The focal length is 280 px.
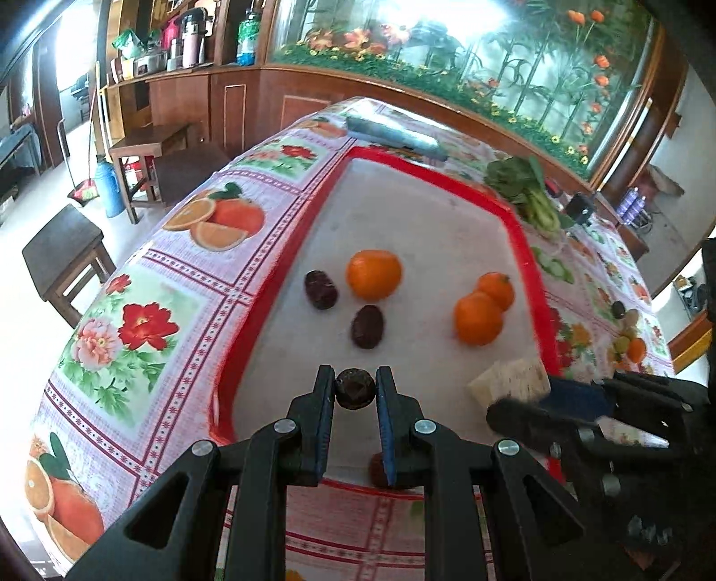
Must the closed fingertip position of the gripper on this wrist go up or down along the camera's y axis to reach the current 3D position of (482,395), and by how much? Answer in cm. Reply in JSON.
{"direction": "down", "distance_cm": 2.0}

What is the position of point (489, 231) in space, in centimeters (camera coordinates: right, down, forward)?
(15.4, -8.1, 28.1)

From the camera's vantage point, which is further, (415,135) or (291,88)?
(291,88)

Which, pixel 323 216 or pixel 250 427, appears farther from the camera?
pixel 323 216

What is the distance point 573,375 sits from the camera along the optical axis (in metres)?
0.194

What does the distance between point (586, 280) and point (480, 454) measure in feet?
1.276

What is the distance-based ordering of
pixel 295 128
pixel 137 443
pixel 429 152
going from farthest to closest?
pixel 429 152 > pixel 295 128 > pixel 137 443

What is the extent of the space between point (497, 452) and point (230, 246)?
193 mm

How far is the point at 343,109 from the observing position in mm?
419

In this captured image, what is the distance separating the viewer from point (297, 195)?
0.768ft

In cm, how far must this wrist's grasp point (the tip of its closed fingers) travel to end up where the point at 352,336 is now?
2.9

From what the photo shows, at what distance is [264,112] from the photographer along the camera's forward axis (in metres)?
1.070

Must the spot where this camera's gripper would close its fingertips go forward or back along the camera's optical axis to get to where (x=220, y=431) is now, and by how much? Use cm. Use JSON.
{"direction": "back", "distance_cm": 3.4}

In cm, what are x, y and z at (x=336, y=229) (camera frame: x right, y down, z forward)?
(-1.5, -6.0, 22.0)

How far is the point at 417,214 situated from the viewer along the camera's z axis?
26.2cm

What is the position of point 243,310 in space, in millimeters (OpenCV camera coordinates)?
(-68, 5, 159)

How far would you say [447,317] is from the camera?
19.2 cm

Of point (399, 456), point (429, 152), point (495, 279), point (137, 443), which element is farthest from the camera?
point (429, 152)

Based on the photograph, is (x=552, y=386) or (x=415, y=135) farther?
(x=415, y=135)

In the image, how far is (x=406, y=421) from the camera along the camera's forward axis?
3.27 inches

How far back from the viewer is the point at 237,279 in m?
0.169

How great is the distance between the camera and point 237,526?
1.60 inches

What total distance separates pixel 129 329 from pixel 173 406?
57 mm

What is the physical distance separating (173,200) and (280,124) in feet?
2.628

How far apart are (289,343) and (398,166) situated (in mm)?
230

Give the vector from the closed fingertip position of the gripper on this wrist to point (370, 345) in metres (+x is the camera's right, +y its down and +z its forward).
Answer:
(0.009, -0.010, 0.024)

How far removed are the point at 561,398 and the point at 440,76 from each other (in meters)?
1.347
